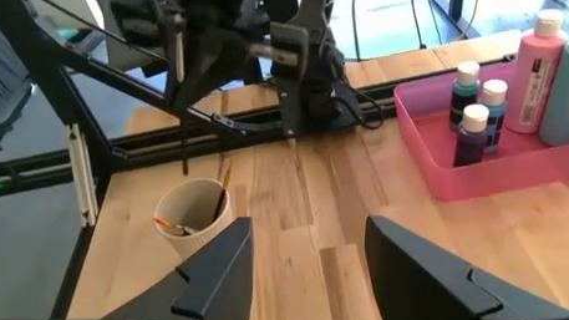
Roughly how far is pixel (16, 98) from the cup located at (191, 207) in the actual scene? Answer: about 294.5 centimeters
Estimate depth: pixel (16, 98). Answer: about 277.0 centimeters
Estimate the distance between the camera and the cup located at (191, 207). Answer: about 45.8 centimeters
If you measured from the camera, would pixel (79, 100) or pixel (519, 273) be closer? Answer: pixel (519, 273)
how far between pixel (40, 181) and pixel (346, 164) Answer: about 51.5 centimeters
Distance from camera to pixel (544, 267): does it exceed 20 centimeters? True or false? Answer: true
